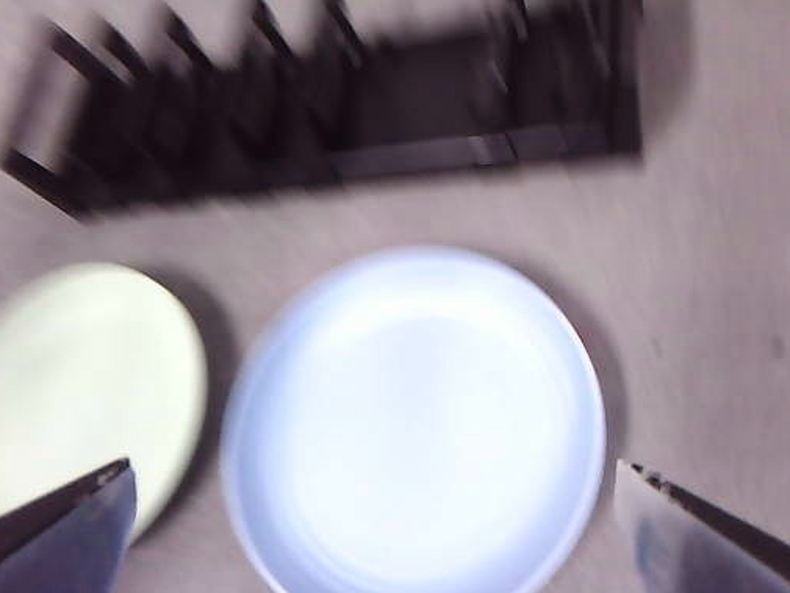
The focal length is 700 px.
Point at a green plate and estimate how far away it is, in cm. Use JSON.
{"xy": [68, 384], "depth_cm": 47.6}
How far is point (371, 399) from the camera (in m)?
0.396
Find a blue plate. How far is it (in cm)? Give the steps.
Pixel: (412, 440)
Opposite edges: (224, 445), (606, 445)
Size in the image = 606 - 224 = 382 px
Physical size ~ 21.1 cm
Depth = focal length * physical size / size in the image = 700 * 21.1 / 382 = 38.7 cm
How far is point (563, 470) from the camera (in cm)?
34.6
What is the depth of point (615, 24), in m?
0.338
